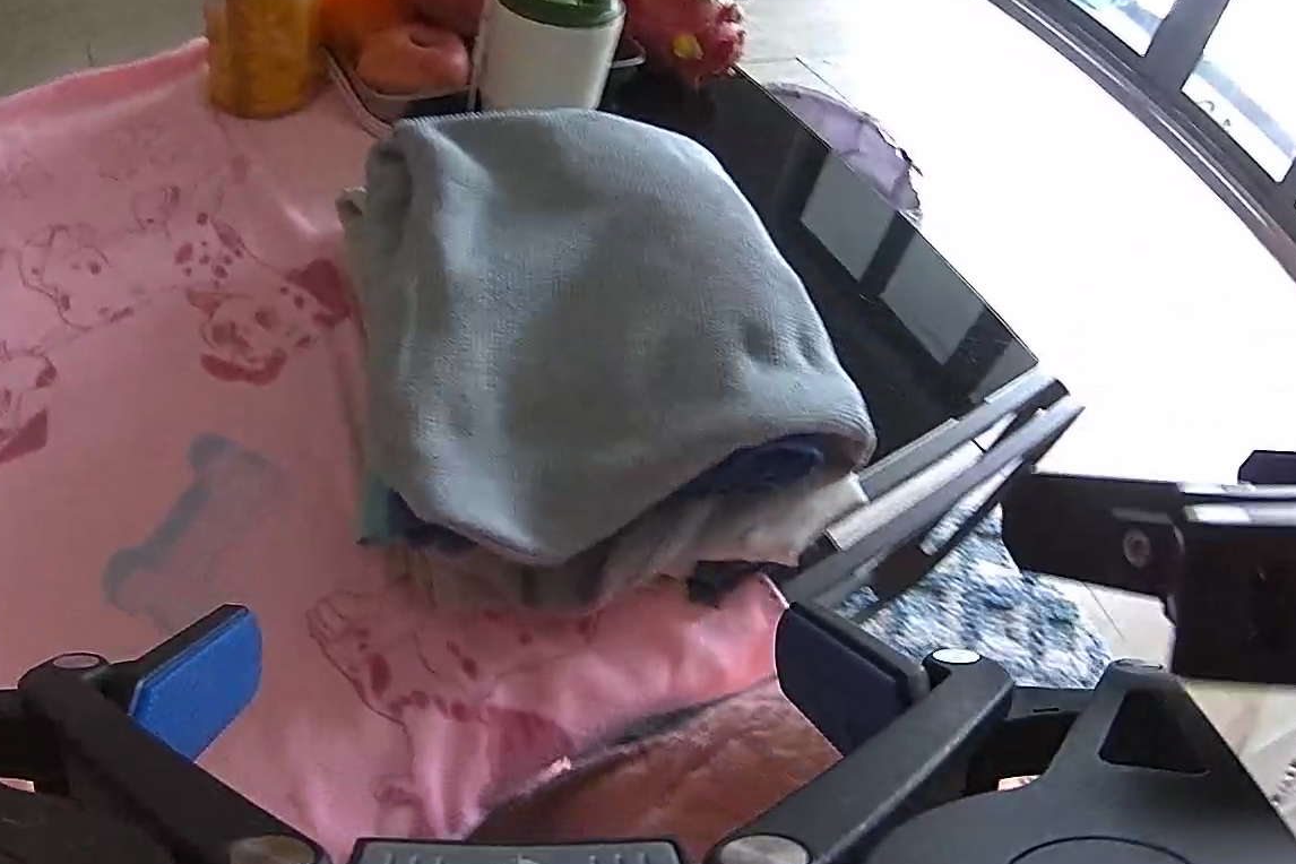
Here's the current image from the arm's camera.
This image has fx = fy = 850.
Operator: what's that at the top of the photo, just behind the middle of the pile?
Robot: a white container with a green lid
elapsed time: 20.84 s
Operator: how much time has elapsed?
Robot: 20.84 seconds have elapsed.
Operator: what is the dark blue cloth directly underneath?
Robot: the grey-blue folded cloth
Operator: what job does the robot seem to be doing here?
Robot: folding or stacking cloths
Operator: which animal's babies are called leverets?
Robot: hares
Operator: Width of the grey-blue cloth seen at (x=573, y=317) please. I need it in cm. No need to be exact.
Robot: approximately 19 cm
